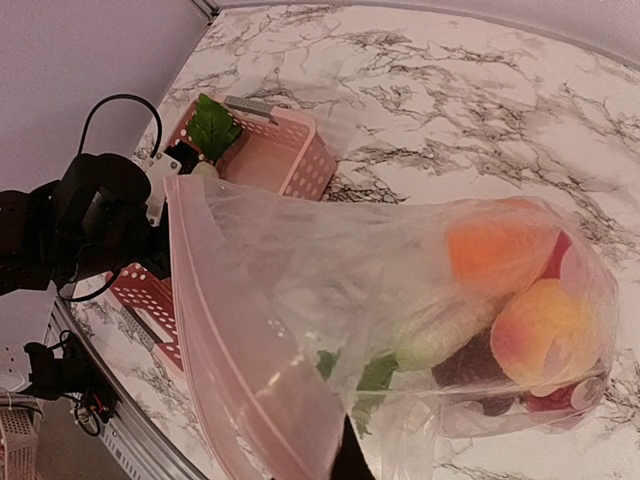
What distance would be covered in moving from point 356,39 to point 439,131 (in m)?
0.198

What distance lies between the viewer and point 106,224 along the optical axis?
245mm

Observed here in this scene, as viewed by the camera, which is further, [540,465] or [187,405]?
[187,405]

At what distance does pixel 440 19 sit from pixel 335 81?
0.175 m

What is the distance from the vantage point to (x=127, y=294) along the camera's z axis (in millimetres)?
411

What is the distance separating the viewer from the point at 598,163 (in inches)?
10.50

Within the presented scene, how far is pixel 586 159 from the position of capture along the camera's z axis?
0.897 feet

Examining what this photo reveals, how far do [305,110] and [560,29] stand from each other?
36.6 cm

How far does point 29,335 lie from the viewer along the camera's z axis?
58.3cm

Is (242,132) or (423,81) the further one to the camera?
(242,132)

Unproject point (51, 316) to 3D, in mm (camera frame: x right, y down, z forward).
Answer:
(-590, 180, 616)

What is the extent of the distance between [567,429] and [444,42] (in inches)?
18.10

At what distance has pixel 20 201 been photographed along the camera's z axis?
0.220 m

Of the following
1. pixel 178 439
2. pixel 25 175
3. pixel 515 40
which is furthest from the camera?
pixel 25 175

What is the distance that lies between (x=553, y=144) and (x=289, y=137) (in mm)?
297

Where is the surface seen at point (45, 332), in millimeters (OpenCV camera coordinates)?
(-619, 221, 616)

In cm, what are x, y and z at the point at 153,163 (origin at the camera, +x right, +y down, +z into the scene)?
(-17.1, -8.0, 34.3)

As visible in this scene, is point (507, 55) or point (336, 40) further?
point (336, 40)

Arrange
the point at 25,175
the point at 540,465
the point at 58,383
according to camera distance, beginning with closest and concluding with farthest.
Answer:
the point at 540,465, the point at 58,383, the point at 25,175

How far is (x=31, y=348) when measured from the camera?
0.409 m

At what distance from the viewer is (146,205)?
0.338 meters

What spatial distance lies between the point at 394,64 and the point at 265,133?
0.619ft

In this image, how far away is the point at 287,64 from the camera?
472 mm
